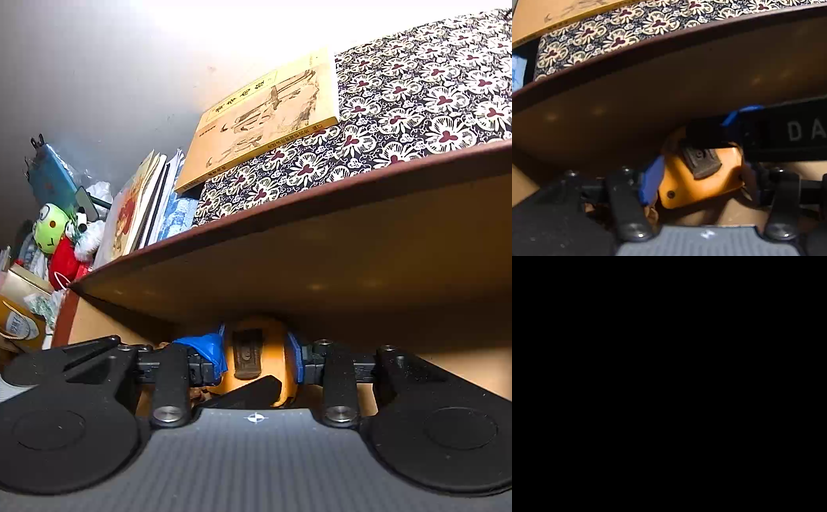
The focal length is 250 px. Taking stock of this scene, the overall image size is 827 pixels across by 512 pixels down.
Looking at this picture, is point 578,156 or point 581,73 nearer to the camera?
point 581,73

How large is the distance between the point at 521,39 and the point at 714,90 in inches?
10.80

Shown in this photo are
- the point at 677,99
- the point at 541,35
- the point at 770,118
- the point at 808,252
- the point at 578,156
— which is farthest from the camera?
the point at 541,35

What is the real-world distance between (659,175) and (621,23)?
211 mm

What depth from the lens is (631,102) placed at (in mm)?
134

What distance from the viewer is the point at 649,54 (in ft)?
0.35

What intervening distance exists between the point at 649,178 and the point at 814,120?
0.07 metres

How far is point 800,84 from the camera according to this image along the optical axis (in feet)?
0.60

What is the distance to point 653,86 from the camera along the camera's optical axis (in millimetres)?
129

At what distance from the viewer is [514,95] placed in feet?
0.33

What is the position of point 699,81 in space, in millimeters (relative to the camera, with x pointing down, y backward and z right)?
(-27, -138, 17)

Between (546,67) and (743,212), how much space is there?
250 mm

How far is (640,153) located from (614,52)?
0.10 meters

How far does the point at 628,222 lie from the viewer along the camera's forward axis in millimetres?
69

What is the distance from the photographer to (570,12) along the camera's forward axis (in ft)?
0.90

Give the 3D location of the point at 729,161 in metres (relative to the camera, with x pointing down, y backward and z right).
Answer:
(0.024, -0.167, 0.041)

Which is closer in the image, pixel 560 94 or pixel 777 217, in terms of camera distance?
pixel 777 217

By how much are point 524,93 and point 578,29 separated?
20.5 cm

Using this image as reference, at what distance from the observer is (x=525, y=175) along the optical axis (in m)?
0.14

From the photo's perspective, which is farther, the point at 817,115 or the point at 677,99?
the point at 677,99

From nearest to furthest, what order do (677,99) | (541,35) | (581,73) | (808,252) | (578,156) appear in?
1. (808,252)
2. (581,73)
3. (677,99)
4. (578,156)
5. (541,35)

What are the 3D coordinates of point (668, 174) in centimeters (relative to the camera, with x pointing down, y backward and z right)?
(3.2, -16.6, -0.1)

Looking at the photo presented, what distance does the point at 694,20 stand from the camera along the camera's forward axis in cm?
25.4
